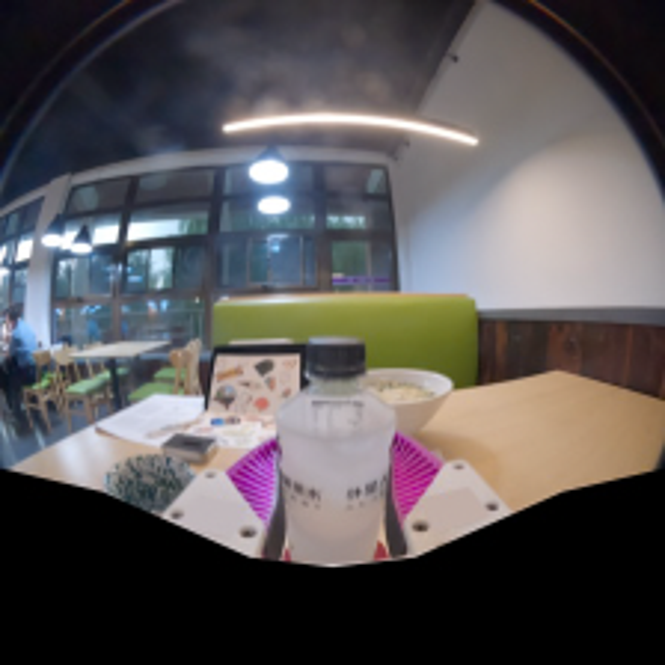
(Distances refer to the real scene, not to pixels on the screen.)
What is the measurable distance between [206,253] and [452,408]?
10.202ft

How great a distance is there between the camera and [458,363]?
3.811 ft

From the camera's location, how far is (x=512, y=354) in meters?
0.931

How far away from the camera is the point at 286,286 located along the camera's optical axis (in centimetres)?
295.2

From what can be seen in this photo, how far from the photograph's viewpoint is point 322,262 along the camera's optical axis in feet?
9.758

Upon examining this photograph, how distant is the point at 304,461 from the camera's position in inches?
3.74

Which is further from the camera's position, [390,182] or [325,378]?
[390,182]

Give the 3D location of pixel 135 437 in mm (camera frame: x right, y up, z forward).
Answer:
(-359, -193, 328)

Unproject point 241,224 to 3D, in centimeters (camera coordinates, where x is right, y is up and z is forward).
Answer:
(-112.0, 129.9, 282.6)

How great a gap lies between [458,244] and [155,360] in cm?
325.5

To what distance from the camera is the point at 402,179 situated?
250.9 cm

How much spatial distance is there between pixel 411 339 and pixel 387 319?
146mm

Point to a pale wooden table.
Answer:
[550, 431]

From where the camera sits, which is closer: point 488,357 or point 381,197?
point 488,357

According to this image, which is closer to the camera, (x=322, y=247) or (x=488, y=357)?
(x=488, y=357)

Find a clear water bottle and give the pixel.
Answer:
[333, 461]

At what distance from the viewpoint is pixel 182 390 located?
1.683 meters

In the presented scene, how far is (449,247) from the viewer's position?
1771 millimetres

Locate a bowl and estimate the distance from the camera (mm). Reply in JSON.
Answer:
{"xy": [405, 387], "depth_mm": 442}

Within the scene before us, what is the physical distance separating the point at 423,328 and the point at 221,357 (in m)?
0.875
